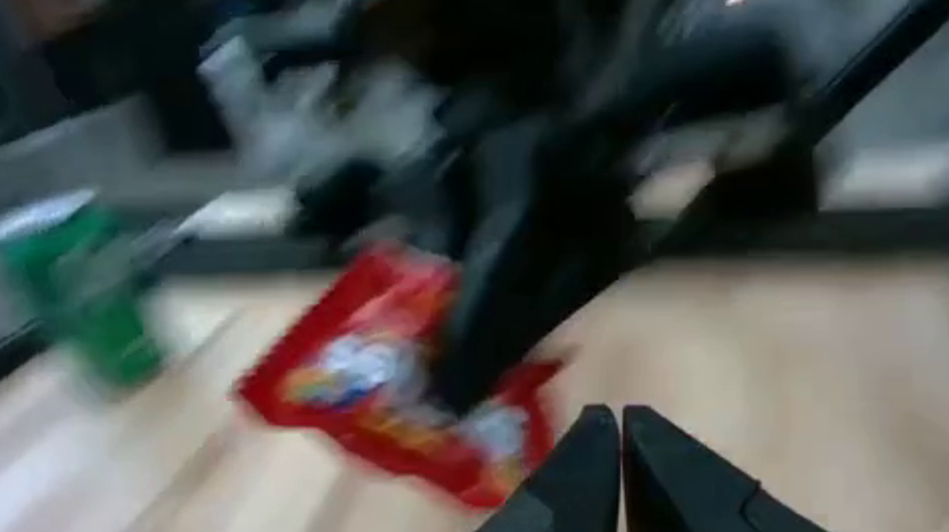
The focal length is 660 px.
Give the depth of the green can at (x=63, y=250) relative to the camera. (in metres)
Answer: Approximately 0.392 metres.
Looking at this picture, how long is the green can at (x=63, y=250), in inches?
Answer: Somewhere around 5.0 inches.
